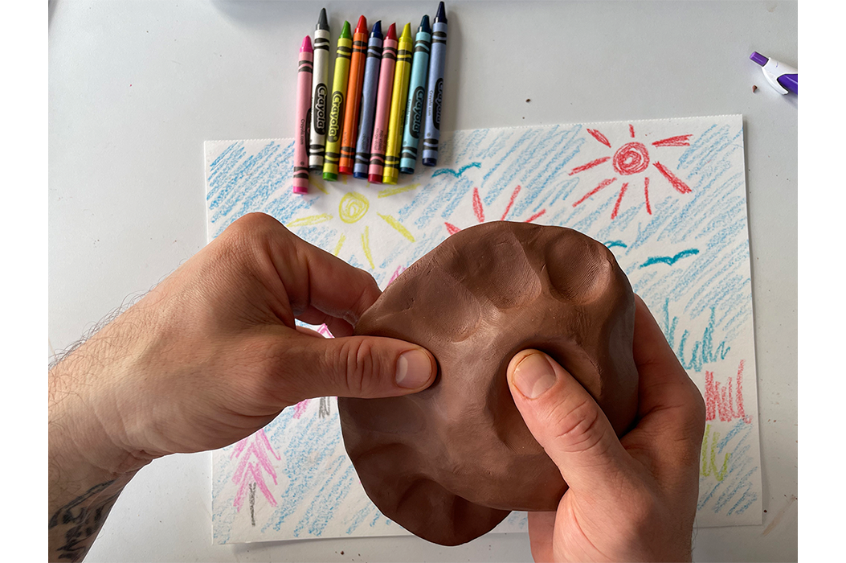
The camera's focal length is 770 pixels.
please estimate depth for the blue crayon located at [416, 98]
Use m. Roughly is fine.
Its depth is about 0.43 m.
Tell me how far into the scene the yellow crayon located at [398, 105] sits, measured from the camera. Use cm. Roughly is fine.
About 43 cm.
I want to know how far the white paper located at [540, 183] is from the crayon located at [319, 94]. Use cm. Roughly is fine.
approx 13 cm
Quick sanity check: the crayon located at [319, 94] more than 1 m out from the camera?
No.
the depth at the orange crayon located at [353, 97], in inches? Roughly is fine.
Roughly 17 in from the viewpoint.
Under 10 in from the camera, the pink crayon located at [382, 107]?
No.
